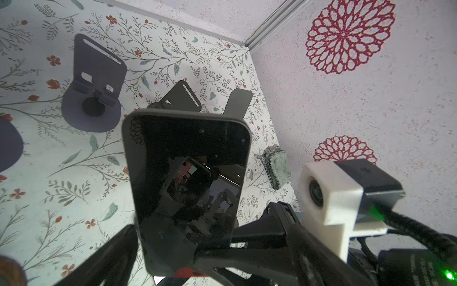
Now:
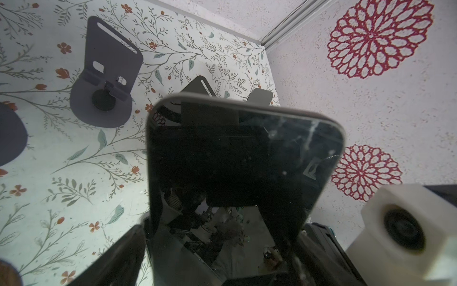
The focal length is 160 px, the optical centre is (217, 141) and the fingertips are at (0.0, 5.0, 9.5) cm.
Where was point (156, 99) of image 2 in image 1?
[144, 103]
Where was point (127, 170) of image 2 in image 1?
[119, 171]
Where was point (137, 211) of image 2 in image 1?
[130, 208]
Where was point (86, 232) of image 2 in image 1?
[83, 229]
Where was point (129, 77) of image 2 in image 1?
[115, 85]
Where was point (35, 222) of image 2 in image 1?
[35, 221]
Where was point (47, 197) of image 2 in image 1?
[44, 198]
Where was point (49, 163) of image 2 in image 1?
[45, 167]
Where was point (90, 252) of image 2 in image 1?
[88, 247]
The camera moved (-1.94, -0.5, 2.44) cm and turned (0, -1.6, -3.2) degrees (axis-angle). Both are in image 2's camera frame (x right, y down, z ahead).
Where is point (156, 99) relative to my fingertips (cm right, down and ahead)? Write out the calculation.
Same point in image 1: (144, 103)
Lens distortion: small
Corrected for the turn = (144, 103) rotated by (0, 1.6, 3.2) degrees = (152, 100)
Parallax in x = 152 − 156 = -4 px, too small to triangulate
Estimated depth ≈ 30.4 cm
Right of the camera ≈ -11.5 cm
Down from the camera ≈ -7.4 cm
Offset = (right, down, depth) − fingertips = (-11.5, -7.4, 30.4) − (0.0, 5.0, 9.5) = (-11.5, -12.4, 20.9) cm
Between the fingers? no
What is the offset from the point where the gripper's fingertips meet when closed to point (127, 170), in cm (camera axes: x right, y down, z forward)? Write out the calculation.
Same point in image 1: (119, 171)
Lens distortion: small
Corrected for the turn = (119, 171) rotated by (0, 1.6, 3.2) degrees = (124, 165)
Parallax in y = 165 − 170 = -5 px, too small to triangulate
Estimated depth ≈ 25.2 cm
Right of the camera ≈ -14.1 cm
Down from the camera ≈ 4.3 cm
Offset = (right, down, depth) − fingertips = (-14.1, 4.3, 25.2) − (0.0, 5.0, 9.5) = (-14.1, -0.7, 15.7) cm
Between the fingers? no
